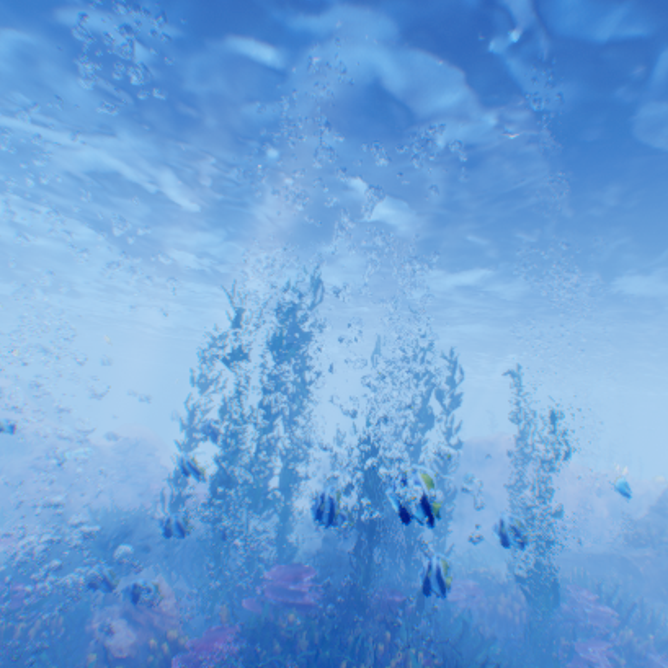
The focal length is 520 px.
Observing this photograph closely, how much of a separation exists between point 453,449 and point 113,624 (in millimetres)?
9596

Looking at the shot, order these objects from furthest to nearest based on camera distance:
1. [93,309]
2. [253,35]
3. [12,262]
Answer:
[93,309] > [12,262] > [253,35]

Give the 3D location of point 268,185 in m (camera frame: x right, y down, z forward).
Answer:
(-2.12, -5.02, 18.05)

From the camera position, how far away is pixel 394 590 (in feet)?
35.8

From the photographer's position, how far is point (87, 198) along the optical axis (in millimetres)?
21444

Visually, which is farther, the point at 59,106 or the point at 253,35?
the point at 59,106

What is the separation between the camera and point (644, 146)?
12.8 m

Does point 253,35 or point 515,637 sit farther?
point 515,637

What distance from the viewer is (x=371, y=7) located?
9.97 m

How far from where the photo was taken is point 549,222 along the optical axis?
17834mm

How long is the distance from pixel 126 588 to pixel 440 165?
42.3ft

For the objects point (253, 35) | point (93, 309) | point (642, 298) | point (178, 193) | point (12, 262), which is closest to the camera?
point (253, 35)

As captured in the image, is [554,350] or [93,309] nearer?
[554,350]

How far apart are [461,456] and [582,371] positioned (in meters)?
26.9

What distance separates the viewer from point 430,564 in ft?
23.3

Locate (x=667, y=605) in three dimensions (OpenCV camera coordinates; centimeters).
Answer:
(1001, 813, 1471)

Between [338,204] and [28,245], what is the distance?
19.2 m

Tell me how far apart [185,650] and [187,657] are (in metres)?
0.20

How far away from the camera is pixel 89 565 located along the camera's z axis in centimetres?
1457

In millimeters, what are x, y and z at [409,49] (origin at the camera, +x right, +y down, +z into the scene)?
(1612, -5907, 10882)

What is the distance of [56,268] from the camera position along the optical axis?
109 ft

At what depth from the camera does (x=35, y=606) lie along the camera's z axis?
10784 mm

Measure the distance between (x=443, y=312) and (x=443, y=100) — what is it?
20.8 meters
